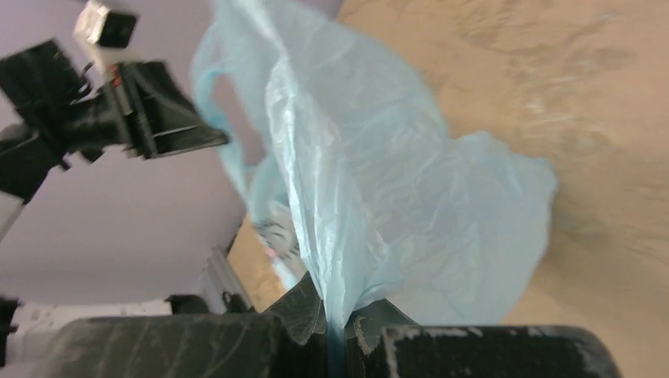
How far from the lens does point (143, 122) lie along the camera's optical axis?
1.295ft

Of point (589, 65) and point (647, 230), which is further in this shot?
point (589, 65)

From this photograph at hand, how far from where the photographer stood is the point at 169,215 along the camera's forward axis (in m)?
0.848

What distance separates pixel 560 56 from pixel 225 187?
70.9 cm

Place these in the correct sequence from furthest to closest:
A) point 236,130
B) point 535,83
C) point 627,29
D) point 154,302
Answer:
point 236,130 → point 154,302 → point 535,83 → point 627,29

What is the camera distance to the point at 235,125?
0.847 m

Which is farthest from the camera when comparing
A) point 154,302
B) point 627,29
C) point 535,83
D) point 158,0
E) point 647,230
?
point 158,0

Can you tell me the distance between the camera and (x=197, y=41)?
0.768m

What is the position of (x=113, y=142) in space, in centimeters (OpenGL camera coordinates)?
(-24.3, 5.1, -42.4)

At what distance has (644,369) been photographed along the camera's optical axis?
0.267m

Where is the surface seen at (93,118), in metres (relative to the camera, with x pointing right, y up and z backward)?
(-0.256, 0.075, -0.410)

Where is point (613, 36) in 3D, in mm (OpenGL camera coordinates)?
(267, 146, -360)

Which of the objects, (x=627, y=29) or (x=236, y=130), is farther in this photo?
(x=236, y=130)

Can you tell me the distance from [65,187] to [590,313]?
0.845 meters

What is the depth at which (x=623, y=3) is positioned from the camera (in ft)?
1.191

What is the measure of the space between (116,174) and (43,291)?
27.8 cm

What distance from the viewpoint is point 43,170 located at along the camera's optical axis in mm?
416

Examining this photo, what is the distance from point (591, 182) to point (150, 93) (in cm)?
42.9

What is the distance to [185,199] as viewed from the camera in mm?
854

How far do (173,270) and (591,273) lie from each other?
83.7cm

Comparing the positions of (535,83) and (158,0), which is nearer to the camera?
(535,83)

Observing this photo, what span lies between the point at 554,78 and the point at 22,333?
703 mm

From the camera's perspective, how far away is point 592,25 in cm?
38.0
